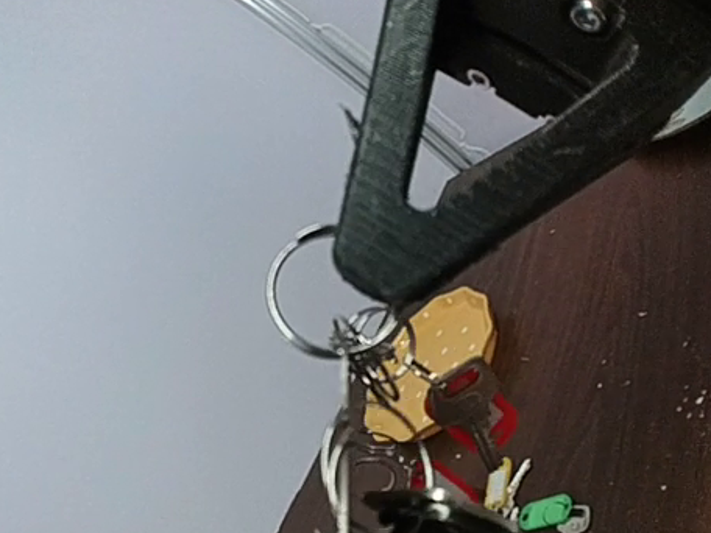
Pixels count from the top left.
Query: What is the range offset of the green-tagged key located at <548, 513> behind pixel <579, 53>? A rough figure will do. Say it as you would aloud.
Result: Nine inches.
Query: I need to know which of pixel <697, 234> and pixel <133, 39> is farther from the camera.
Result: Pixel <133, 39>.
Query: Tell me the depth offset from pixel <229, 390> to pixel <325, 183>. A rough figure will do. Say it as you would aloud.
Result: Six inches.
